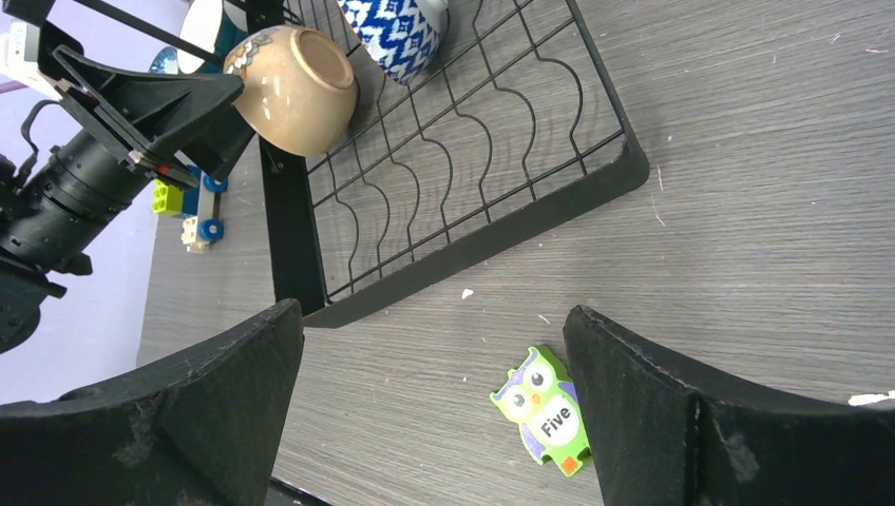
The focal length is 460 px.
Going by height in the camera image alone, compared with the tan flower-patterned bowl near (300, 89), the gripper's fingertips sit lower.
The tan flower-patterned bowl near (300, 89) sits 28.0cm from the gripper's fingertips.
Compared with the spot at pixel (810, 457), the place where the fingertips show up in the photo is higher.
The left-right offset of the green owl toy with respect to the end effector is 6.5cm to the right.
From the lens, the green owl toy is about 27.8cm away.
